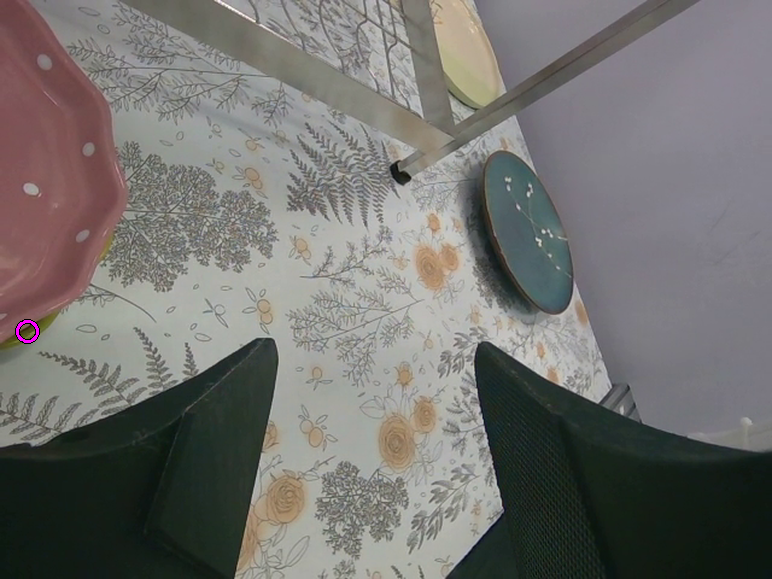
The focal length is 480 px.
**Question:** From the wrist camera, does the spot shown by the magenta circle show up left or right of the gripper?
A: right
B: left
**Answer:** B

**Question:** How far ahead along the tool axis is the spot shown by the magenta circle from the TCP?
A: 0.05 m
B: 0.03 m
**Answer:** B

